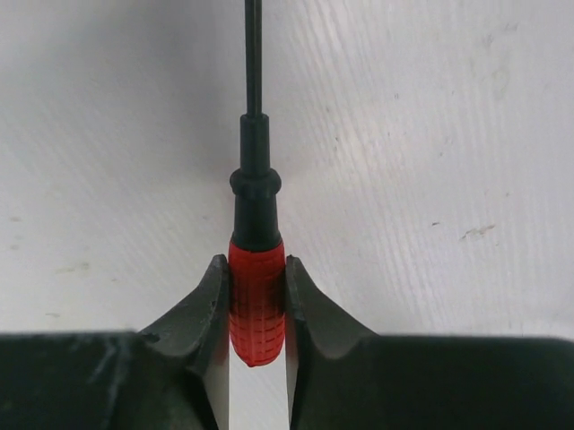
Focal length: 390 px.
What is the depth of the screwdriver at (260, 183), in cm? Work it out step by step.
True span ≈ 1.7 cm
Edges: (230, 183), (281, 183)
Span in pixels = 281 - 230 = 51 px
Depth = focal length · true span / span in pixels = 390 · 1.7 / 51 = 13.0 cm
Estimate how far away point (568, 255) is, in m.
0.212
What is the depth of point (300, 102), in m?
0.166
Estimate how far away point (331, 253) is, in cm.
20.5
